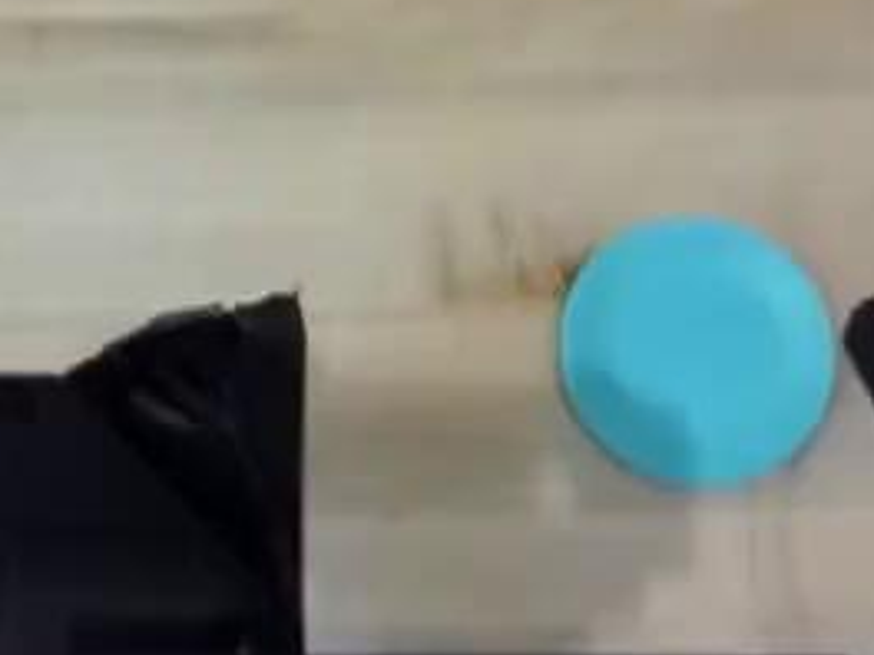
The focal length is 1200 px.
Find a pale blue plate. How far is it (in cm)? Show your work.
Location: (693, 329)
Edge pixels: (698, 219), (698, 484)
Size in the image = 484 - 219 = 265 px
True size ≈ 11.2 cm
Depth = focal length * true size / size in the image = 1200 * 11.2 / 265 = 50.7 cm
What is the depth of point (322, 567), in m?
0.504
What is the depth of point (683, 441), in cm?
50.6
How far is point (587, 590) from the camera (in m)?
0.500
